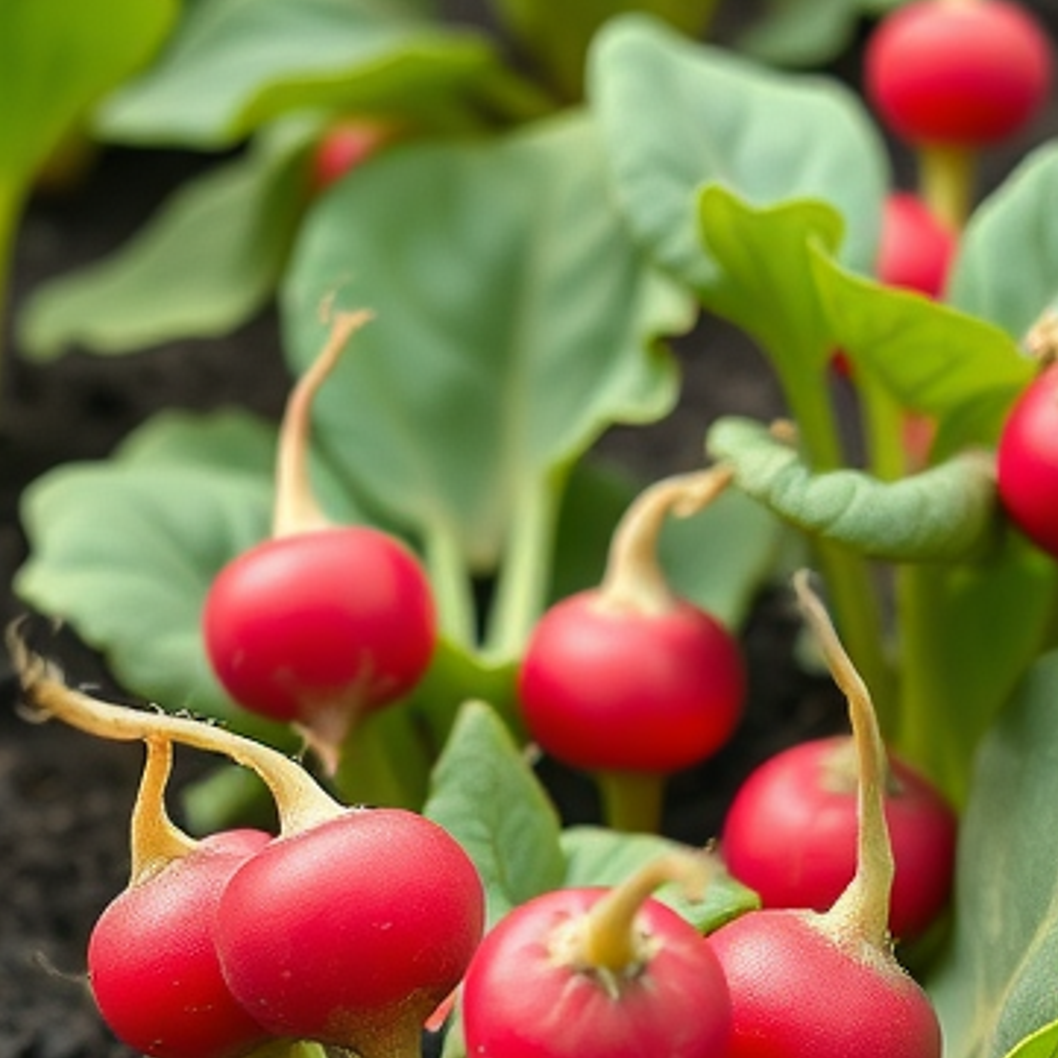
How wide is the large green leaf at (482,326) where the fingers would close on it in cm? Leave out the unit. 5.6
Camera distance of the radish at (833,980) in cm? Leave out the unit. 35.0
How much distance lies between the radish at (833,980) and the large green leaf at (482,326), point to point in cm? Leave out the unit. 19.2
What is the distance between the camera and the large green leaf at (482,326) in cm? Leave out the unit. 51.3
